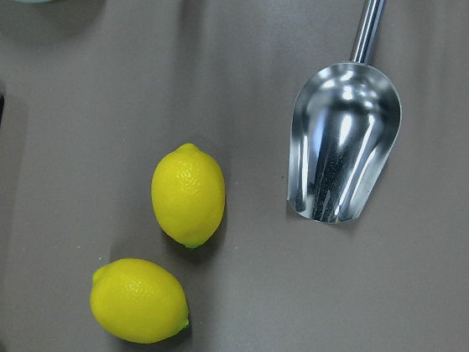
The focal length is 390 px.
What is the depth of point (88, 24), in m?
0.397
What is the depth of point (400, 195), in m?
0.384
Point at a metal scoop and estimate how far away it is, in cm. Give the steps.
Position in the image: (347, 107)
Edge pixels: (296, 98), (400, 113)
Size in the image = sqrt((400 - 296)**2 + (113 - 98)**2) = 105 px
Actual size ~ 9.4 cm
Depth = focal length * actual size / size in the image = 390 * 9.4 / 105 = 34.9 cm
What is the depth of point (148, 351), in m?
0.378
